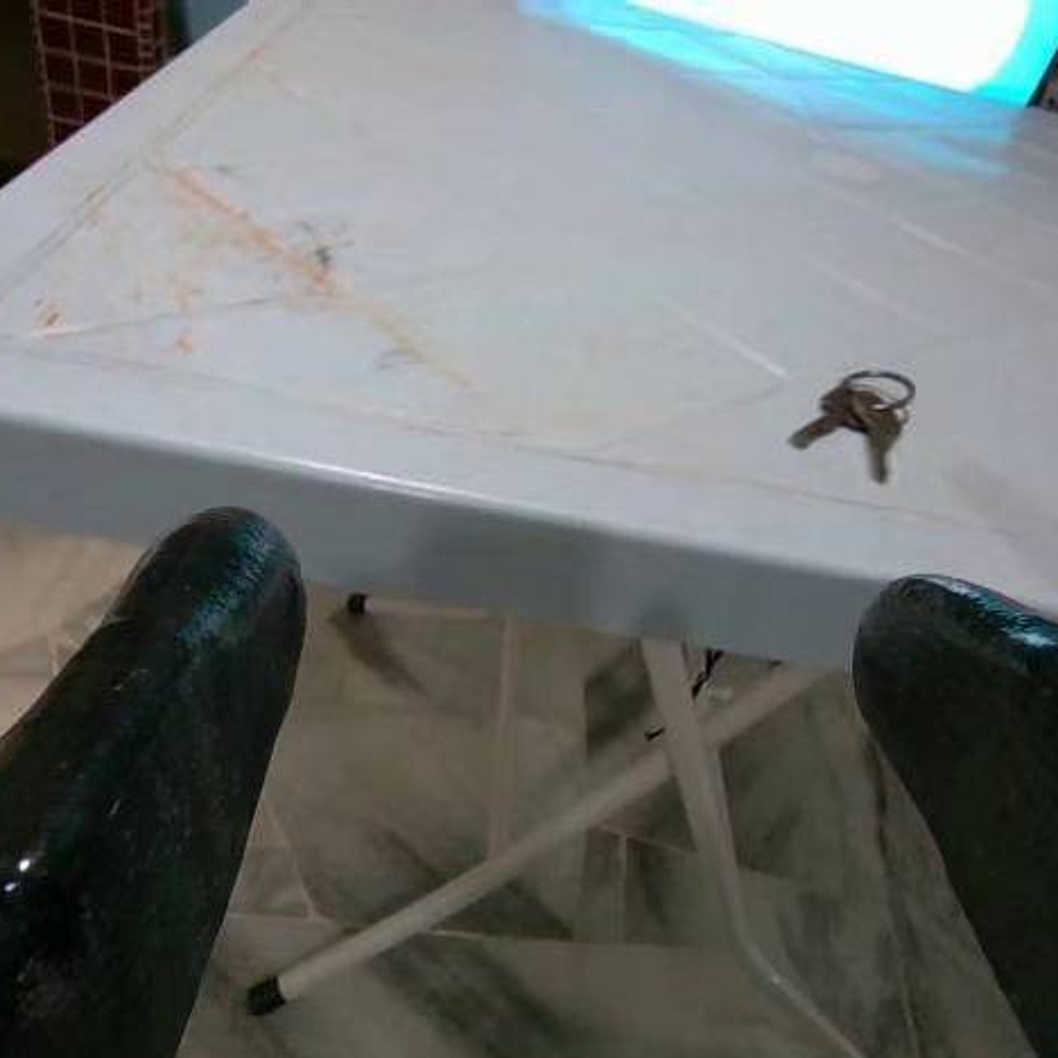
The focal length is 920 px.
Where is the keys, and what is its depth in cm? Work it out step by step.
Pixel: (855, 412)
Opposite edges: (822, 400), (901, 433)
Size in the image = √((901 − 822)² + (433 − 400)²) = 86 px
Actual size ≈ 3.1 cm
Distance = focal length × actual size / size in the image = 920 × 3.1 / 86 = 33.2 cm
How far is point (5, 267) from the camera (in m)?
0.304
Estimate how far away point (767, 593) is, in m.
0.273
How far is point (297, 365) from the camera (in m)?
0.294
